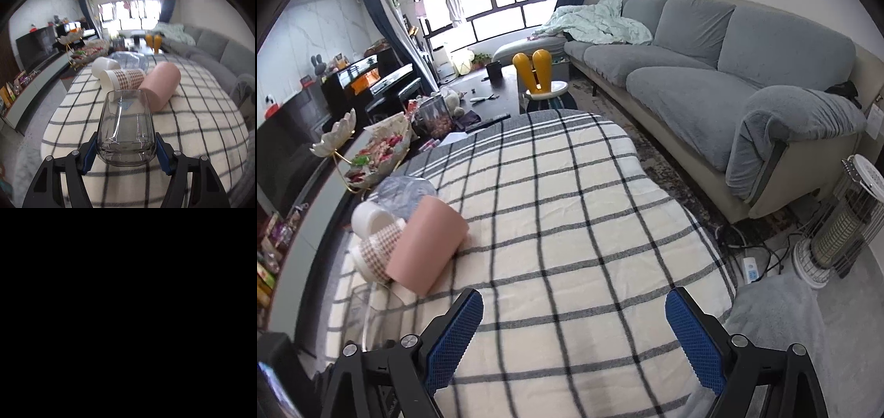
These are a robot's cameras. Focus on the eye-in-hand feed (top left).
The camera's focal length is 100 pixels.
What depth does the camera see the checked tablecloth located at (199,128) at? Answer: ~15.7 centimetres
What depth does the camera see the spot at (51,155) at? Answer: ~13.8 centimetres
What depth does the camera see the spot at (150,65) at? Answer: ~34.0 centimetres
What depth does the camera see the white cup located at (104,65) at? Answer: ~24.1 centimetres
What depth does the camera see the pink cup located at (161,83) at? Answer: ~16.8 centimetres
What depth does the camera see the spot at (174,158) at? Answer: ~6.7 centimetres
